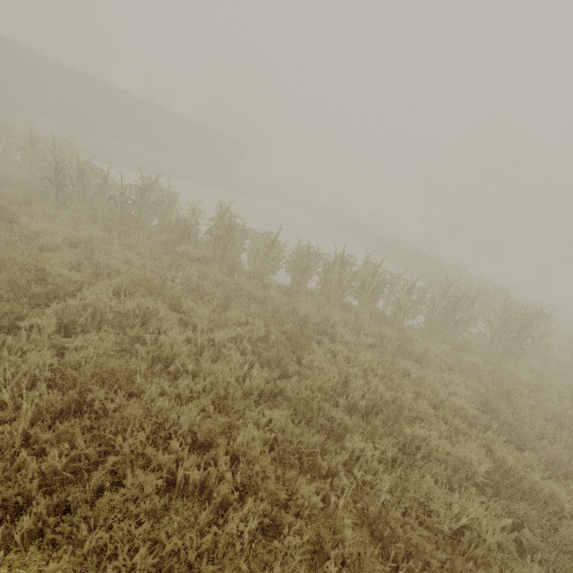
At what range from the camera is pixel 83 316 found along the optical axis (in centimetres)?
424

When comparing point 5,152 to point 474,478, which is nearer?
point 474,478

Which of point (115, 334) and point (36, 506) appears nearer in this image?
point (36, 506)

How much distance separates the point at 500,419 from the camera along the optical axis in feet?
18.4

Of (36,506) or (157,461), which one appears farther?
(157,461)

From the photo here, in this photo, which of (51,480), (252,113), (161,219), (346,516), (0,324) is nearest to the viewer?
(51,480)

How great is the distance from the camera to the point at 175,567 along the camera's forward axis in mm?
2172

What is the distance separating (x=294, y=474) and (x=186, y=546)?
1.20 meters

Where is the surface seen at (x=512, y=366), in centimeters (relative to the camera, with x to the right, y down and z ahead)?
(613, 217, 777)

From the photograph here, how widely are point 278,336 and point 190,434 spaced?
257 centimetres

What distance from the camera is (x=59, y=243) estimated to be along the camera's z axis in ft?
20.9

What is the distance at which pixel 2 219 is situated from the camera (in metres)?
6.35

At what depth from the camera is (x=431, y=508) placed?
321cm

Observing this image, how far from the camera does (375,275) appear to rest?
9.21 metres

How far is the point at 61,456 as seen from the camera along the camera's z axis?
9.21 feet

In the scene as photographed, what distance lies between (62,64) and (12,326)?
25.6 meters

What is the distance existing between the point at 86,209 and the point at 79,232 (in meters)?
2.36

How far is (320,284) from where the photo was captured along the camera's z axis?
353 inches

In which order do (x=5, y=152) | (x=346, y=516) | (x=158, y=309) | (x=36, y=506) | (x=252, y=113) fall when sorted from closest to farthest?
(x=36, y=506), (x=346, y=516), (x=158, y=309), (x=5, y=152), (x=252, y=113)

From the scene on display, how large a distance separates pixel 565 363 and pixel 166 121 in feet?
106

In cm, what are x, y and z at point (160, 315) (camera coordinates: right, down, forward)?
(-226, 52, 516)
